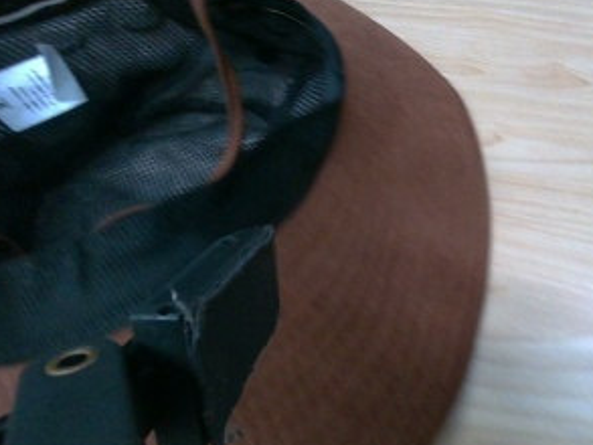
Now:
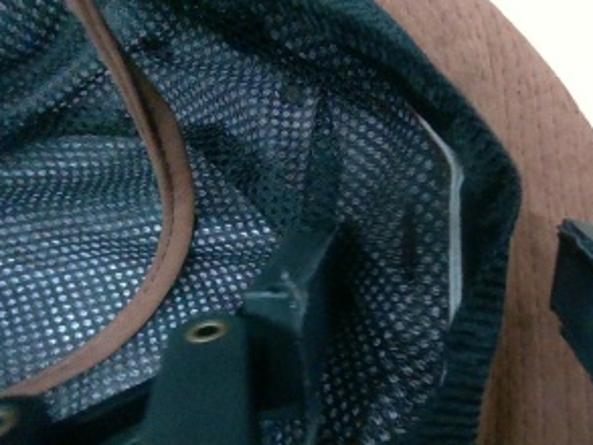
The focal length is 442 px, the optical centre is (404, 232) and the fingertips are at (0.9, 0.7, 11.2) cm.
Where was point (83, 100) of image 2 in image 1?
[196, 89]
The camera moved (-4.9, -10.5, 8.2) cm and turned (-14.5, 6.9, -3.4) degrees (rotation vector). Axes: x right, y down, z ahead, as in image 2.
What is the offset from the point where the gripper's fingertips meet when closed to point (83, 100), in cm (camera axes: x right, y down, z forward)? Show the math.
Same point in image 1: (196, 89)
Lens distortion: small
Without the rotation = (196, 89) rotated by (14.5, -6.9, 3.4) degrees = (106, -83)
Shift in y = -83 - 100 = -183 px
Pixels from centre = -83 - 232 = -315 px
Depth = (focal length * move down - pixels from centre * move ahead) / shift = (442 * (-10.5) - (-315) * 8.2) / (-183) = (-4641 - (-2583)) / (-183) = -2058 / (-183) = 11.2 cm
Right of the camera = (x - centre x) * depth / focal length = (83 - 404) * 11.2 / 442 = -8.1 cm
Down from the camera = (y - centre y) * depth / focal length = (100 - 232) * 11.2 / 442 = -3.3 cm
Offset = (right, down, depth) - fingertips = (-8.1, -3.3, 11.2) - (0.9, 0.7, 11.2) = (-9.0, -4.0, 0.0) cm
Is that point where the fingertips would close? no
